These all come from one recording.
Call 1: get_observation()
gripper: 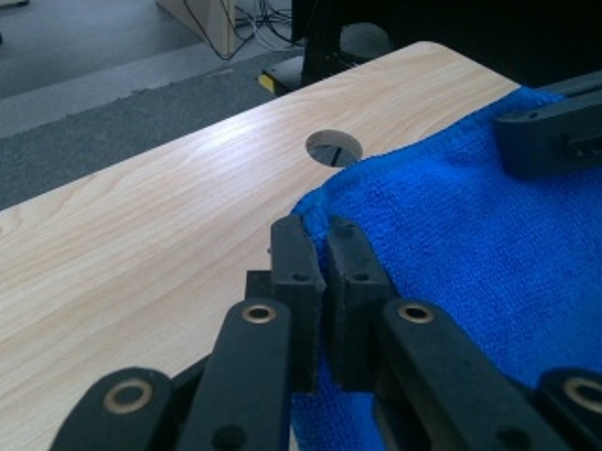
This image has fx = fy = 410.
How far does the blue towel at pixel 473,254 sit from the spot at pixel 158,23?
roughly 1854mm

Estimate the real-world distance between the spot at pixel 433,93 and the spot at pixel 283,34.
roughly 1452mm

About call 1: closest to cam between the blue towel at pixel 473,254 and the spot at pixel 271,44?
the blue towel at pixel 473,254

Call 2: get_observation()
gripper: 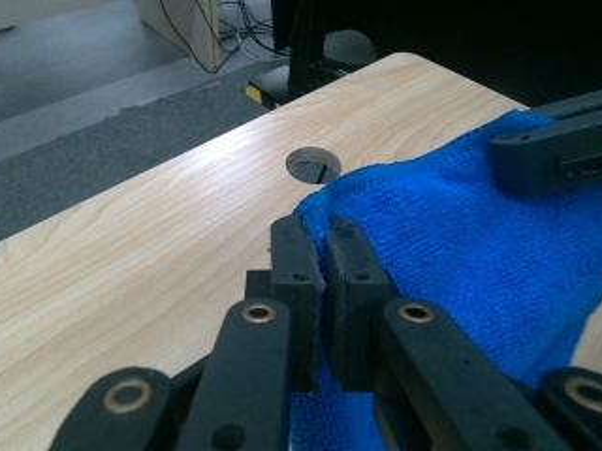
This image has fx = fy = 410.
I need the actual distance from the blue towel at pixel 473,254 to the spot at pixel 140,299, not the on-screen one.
roughly 206mm

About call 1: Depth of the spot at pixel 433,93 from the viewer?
roughly 434mm

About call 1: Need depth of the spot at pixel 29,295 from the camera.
roughly 233mm

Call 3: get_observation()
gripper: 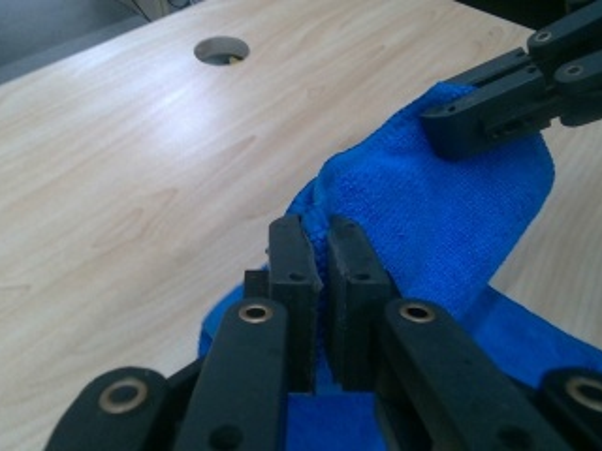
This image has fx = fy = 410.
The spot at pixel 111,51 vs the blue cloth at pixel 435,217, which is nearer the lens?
the blue cloth at pixel 435,217

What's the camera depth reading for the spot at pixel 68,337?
roughly 193mm

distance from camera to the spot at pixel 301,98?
roughly 325mm

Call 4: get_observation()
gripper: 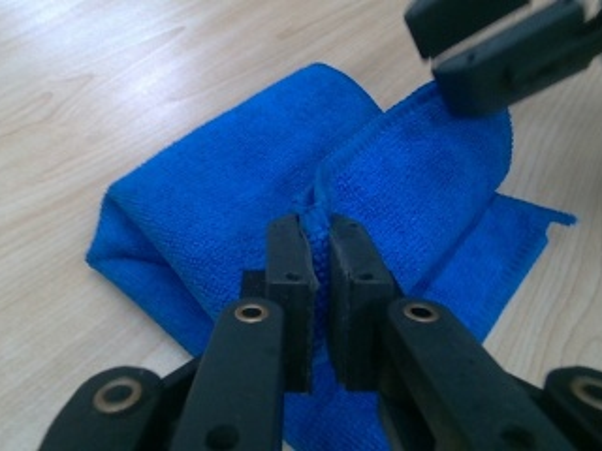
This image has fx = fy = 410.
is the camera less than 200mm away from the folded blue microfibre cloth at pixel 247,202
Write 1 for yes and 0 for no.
1

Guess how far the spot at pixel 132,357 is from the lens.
roughly 143mm

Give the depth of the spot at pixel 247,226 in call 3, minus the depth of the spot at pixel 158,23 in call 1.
-1403mm

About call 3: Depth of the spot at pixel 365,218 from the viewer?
roughly 116mm

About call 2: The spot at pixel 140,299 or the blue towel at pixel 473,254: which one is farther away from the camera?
the spot at pixel 140,299

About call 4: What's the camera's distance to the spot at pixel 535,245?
roughly 186mm

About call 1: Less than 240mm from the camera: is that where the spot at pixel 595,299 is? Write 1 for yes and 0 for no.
1

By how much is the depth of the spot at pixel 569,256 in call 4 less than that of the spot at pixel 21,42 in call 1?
1241mm

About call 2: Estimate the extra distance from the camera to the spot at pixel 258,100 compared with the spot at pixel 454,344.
roughly 1377mm

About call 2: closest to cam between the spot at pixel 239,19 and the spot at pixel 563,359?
the spot at pixel 563,359

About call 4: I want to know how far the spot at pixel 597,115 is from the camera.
roughly 256mm

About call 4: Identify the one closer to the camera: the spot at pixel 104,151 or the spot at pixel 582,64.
the spot at pixel 582,64

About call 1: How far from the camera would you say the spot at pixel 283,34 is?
roughly 1708mm

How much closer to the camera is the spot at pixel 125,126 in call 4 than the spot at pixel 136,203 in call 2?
107mm

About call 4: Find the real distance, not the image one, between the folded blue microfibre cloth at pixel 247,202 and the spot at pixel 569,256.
roughly 148mm

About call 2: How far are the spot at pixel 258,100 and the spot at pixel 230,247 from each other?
roughly 1237mm

